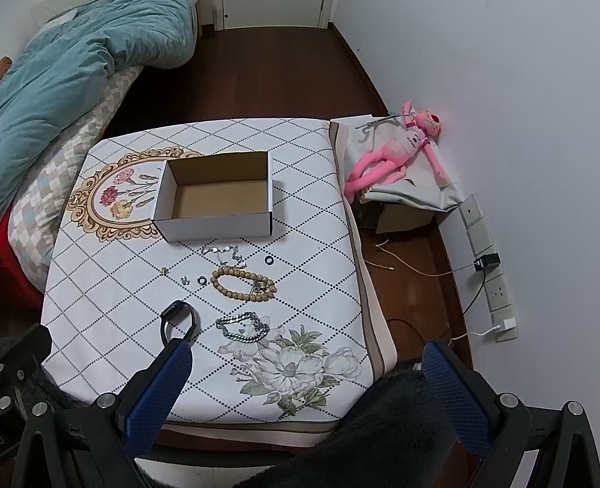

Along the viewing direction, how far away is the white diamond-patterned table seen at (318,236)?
The camera is 44.0 centimeters from the white diamond-patterned table seen at (318,236).
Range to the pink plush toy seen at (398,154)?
Maybe 84.1 centimeters.
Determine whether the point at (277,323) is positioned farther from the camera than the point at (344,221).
No.
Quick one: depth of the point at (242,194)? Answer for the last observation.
The camera is 46.1 centimeters from the point at (242,194).
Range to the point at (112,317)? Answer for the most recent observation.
The camera is 35.1 centimeters from the point at (112,317).
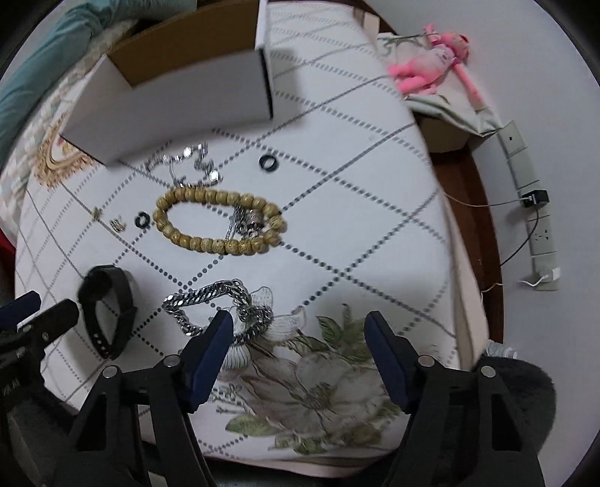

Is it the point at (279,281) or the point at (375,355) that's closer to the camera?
The point at (375,355).
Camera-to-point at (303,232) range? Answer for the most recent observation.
Estimated at 14.7 centimeters.
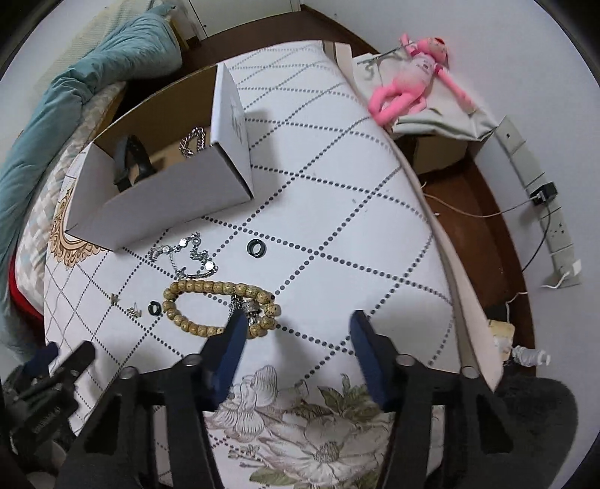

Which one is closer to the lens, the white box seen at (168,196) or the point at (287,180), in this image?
It looks like the white box seen at (168,196) is nearer.
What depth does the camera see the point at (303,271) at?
Roughly 15.9 centimeters from the viewpoint.
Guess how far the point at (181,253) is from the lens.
That's 17.8 centimeters.
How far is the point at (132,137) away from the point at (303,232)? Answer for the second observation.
Straight line: 16.3 centimeters.
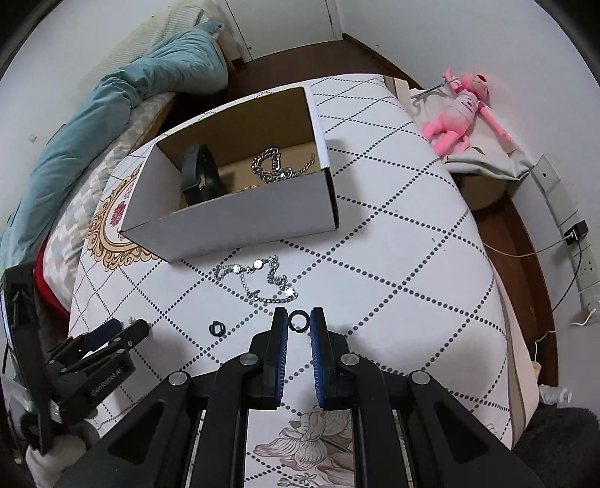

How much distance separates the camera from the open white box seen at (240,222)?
About 16.1 centimeters from the camera.
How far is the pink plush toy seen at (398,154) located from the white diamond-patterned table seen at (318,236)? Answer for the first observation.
Roughly 57.4 centimeters in a straight line.
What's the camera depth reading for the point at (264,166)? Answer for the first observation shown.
Looks like 45.0 centimeters.
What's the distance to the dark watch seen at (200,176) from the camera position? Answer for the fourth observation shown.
Estimated at 19.0 centimeters.
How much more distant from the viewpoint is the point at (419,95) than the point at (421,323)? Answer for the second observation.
About 23.2 centimeters further away.
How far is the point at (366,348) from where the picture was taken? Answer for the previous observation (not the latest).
I'd estimate 9.0 centimeters.
